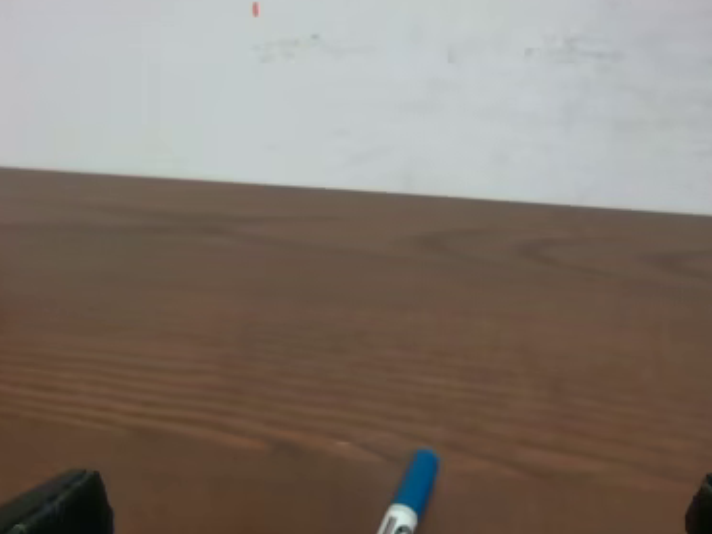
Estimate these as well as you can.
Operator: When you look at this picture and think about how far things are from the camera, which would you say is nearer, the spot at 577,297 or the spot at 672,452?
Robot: spot at 672,452
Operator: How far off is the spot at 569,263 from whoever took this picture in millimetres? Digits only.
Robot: 503
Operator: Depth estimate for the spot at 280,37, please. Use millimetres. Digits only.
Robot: 571
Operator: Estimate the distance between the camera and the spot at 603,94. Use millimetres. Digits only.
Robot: 534
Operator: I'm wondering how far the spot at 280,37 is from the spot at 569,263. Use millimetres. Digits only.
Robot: 325
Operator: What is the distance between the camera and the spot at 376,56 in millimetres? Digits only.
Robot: 561
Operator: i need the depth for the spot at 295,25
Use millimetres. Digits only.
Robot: 563
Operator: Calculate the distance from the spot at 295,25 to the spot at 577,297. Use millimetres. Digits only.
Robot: 340
